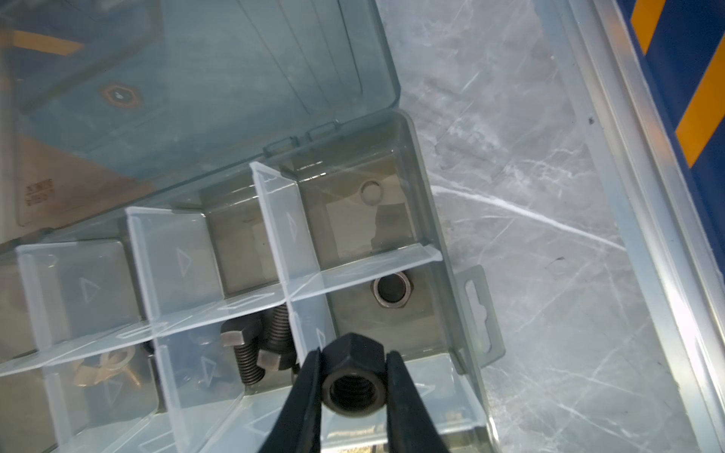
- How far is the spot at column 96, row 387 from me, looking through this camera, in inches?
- 6 in, roughly.
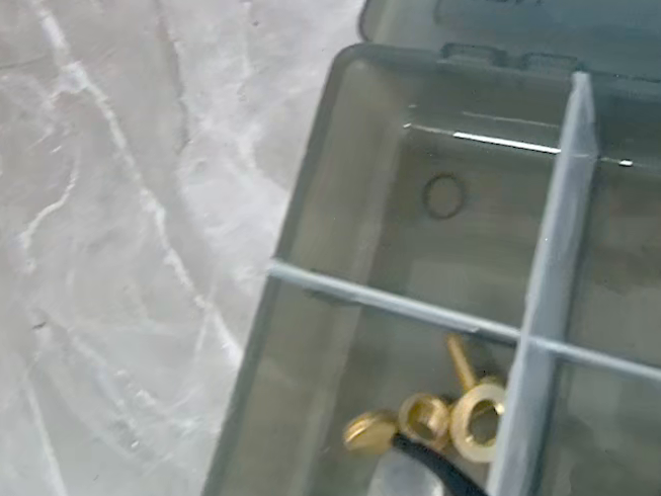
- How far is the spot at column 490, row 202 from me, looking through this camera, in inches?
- 9 in, roughly.
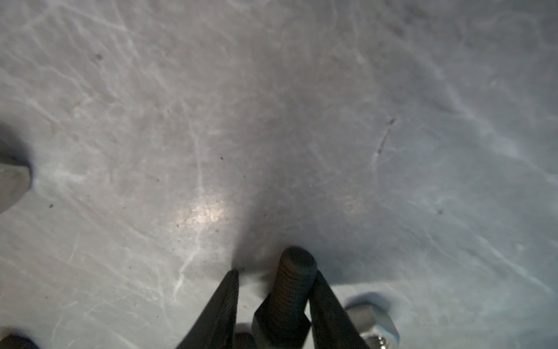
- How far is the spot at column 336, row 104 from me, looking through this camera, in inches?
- 3 in, roughly.
